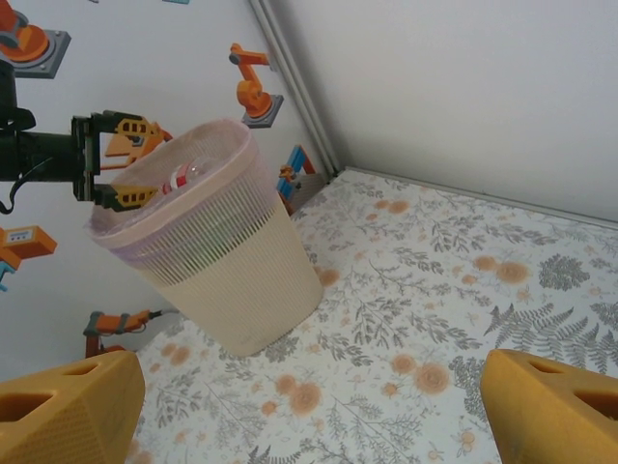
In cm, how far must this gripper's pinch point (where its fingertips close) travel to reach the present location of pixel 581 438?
5.4

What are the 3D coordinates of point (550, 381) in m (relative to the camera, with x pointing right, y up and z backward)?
(0.047, -0.029, -0.073)

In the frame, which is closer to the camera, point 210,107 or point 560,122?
point 560,122

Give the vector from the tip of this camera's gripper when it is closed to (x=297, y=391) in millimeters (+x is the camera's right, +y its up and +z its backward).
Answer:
(-18, -193, -442)

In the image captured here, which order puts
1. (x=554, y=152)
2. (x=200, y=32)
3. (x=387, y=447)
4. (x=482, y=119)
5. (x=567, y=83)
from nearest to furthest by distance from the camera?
(x=387, y=447)
(x=567, y=83)
(x=554, y=152)
(x=482, y=119)
(x=200, y=32)

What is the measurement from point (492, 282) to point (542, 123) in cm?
24.5

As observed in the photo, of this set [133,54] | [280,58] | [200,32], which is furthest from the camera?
[280,58]

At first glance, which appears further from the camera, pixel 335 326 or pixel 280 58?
pixel 280 58

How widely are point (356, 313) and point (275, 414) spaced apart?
0.618 feet

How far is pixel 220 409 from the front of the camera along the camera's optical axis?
22.34 inches

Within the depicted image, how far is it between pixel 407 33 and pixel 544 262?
0.416 meters

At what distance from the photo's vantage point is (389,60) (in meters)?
0.689

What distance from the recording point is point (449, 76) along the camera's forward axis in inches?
24.25

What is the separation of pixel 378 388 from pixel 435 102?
48.6 centimetres

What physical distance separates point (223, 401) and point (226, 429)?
4.6 cm

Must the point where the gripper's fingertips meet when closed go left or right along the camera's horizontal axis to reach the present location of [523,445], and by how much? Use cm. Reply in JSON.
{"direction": "right", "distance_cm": 4.3}

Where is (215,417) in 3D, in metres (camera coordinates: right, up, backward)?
(-0.140, -0.275, -0.560)

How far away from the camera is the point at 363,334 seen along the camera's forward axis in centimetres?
56.3

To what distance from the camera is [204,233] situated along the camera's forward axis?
1.561 ft

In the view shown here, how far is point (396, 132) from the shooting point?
80.2 cm

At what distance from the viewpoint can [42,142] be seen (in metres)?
0.418

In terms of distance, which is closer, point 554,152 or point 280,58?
point 554,152

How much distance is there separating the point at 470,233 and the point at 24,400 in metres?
0.636

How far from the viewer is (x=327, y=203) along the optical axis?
86.6 cm

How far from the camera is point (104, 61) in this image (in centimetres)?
65.3

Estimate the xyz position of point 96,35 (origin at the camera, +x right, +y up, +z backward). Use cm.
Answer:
(-36.1, 33.0, -63.5)

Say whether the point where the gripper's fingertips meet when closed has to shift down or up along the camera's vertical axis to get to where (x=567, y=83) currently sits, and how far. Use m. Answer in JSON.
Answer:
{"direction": "up", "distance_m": 0.227}
